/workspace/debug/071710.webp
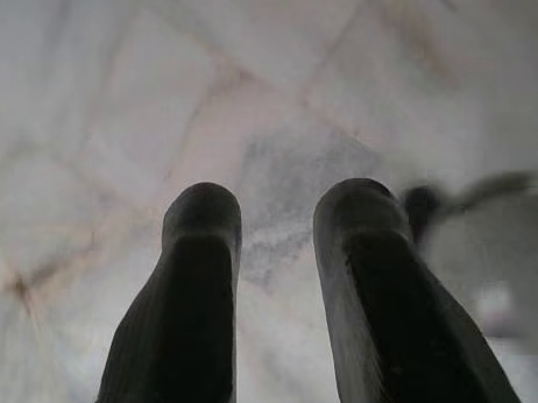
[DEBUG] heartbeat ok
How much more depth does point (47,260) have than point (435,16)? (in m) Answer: 0.118 metres.
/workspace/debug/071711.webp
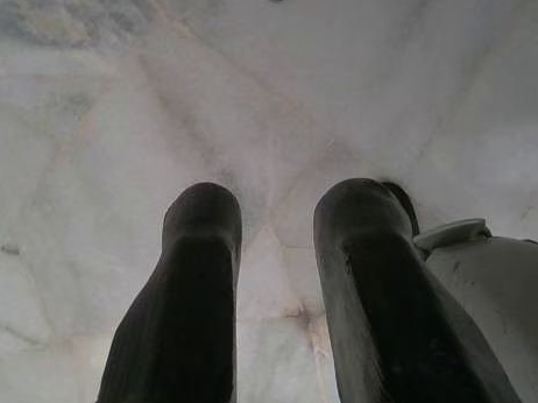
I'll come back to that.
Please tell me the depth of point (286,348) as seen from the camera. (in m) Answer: 0.648 metres.
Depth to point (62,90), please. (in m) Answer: 0.652 metres.
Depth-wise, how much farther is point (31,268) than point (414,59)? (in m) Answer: 0.097 metres.
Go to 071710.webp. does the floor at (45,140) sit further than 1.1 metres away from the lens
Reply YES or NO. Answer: NO.
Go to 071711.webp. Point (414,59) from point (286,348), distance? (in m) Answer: 0.407 metres.
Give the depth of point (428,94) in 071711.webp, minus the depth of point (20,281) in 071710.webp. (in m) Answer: -0.114 metres.
